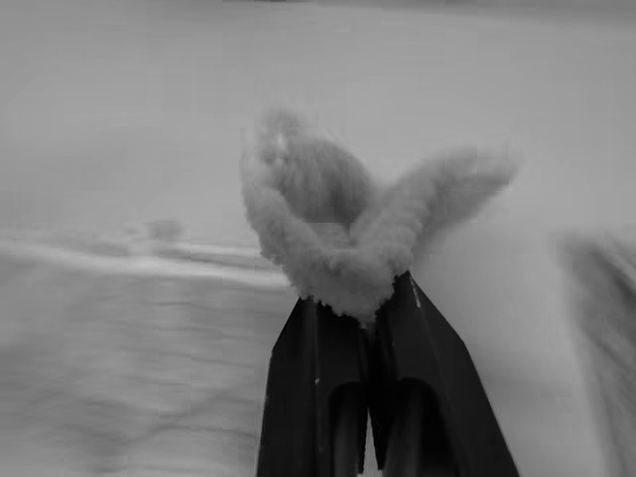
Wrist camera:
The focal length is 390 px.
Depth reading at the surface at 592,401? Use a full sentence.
Looking through the camera, the surface at 592,401 is about 160 millimetres away.
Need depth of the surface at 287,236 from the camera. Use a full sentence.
By my estimate, the surface at 287,236 is 74 millimetres from the camera.
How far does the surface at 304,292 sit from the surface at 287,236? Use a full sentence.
Measured in 3D, the distance from the surface at 287,236 to the surface at 304,292 is 11 millimetres.
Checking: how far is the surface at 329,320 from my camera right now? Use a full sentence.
The range from the camera to the surface at 329,320 is 65 millimetres.
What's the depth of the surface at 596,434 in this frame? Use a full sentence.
The surface at 596,434 appears at a camera distance of 153 millimetres.
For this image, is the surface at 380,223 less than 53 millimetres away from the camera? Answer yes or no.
No
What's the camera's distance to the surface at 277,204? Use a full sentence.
The camera is separated from the surface at 277,204 by 80 millimetres.
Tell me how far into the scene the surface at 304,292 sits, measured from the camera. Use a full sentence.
From where the picture was taken, the surface at 304,292 is about 72 millimetres away.
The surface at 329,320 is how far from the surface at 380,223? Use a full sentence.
distance from the surface at 380,223 to the surface at 329,320 is roughly 24 millimetres
